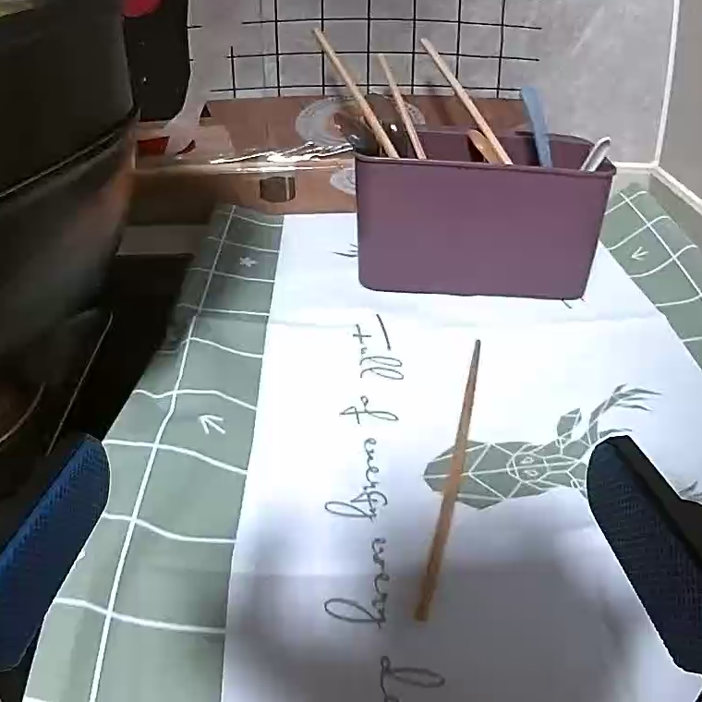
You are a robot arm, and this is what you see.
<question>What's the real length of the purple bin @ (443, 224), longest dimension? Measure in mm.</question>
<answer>181</answer>
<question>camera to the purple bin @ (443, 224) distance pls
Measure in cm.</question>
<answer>40.1</answer>
